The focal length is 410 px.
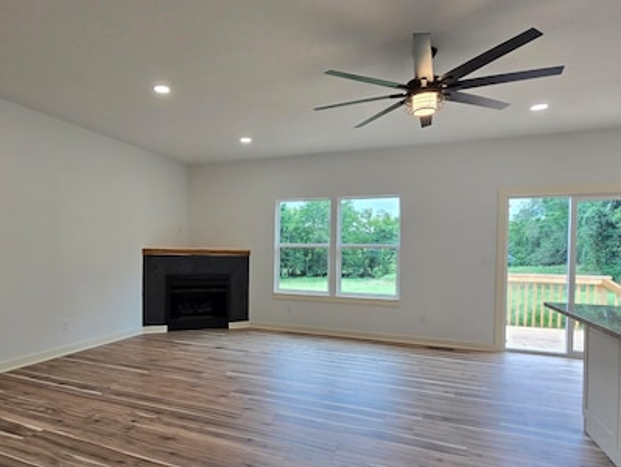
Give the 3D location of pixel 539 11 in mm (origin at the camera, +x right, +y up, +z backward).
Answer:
(1307, 1303, -2822)

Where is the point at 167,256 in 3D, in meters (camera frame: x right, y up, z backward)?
(-2.28, -0.36, -6.10)

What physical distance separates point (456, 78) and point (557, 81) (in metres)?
1.57

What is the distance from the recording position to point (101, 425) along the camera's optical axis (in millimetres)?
2588

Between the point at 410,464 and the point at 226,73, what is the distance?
313 cm

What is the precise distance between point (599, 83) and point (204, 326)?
5505mm

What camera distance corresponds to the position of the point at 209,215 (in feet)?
22.7

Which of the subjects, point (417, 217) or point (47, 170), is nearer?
point (47, 170)

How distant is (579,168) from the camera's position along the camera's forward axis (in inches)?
224

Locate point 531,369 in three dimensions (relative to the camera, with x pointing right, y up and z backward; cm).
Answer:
(232, -150, -482)

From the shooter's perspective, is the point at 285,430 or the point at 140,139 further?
the point at 140,139

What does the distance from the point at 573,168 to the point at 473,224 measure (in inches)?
48.7

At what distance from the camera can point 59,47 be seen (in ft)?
9.18

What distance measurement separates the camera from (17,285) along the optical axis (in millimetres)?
3798

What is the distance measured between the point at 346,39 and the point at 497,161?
11.9ft

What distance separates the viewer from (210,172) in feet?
22.7

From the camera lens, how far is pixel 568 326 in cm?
553

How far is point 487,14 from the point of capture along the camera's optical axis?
9.21 feet

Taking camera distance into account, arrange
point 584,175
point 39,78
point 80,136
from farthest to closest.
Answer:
point 584,175 → point 80,136 → point 39,78

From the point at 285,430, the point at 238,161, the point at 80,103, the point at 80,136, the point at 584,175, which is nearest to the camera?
the point at 285,430

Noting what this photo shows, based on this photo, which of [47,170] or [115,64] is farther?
[47,170]

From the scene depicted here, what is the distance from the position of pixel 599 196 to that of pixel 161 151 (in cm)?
577

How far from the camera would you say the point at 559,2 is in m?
2.74
